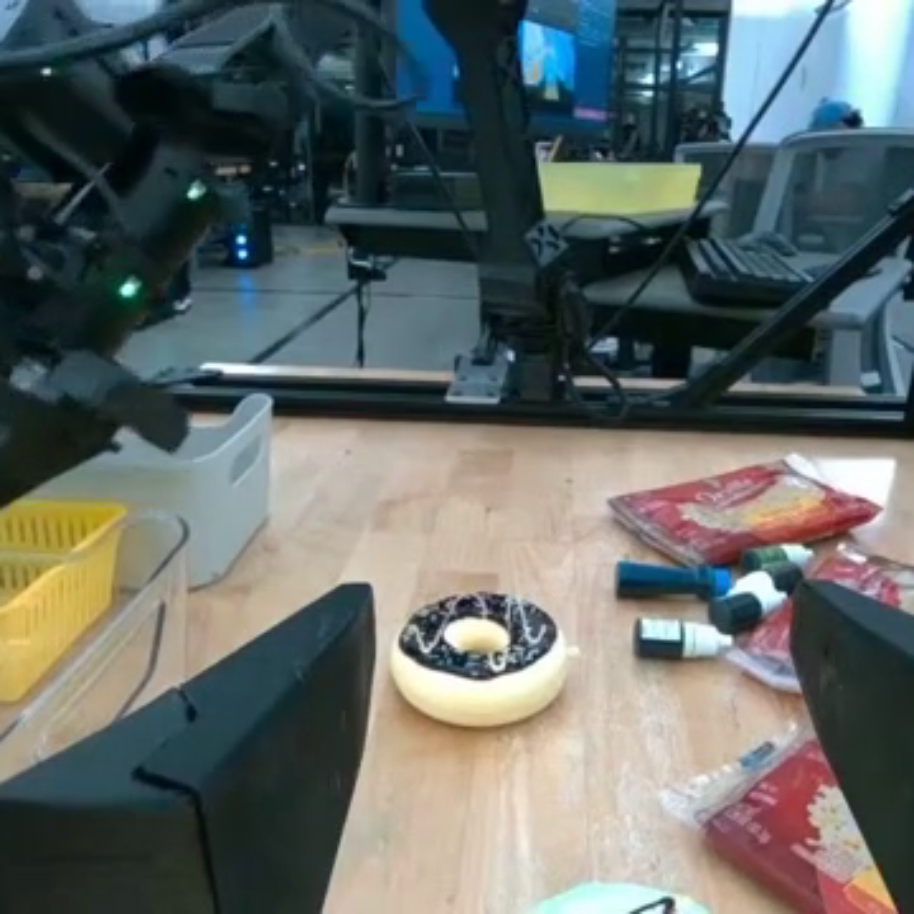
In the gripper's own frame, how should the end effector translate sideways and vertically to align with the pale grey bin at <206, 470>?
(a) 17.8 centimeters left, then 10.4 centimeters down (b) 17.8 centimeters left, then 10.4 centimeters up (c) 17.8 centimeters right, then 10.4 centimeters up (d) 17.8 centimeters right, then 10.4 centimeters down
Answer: a
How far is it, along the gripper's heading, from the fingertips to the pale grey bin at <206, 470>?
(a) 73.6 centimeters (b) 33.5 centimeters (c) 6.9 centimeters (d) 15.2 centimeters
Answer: b
